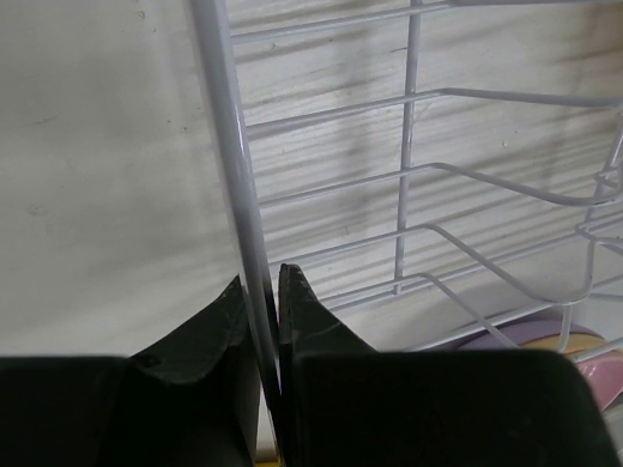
distance camera the spot at 34,255 Roughly 170mm.
Is the spot at 485,30 set back farther from the camera than the spot at 10,122? Reply YES or NO. YES.
Can you tell how much farther the camera is from the spot at 465,137 than from the spot at 181,373? Roughly 143mm.
Depth to the spot at 585,270, please. Roughly 321mm.
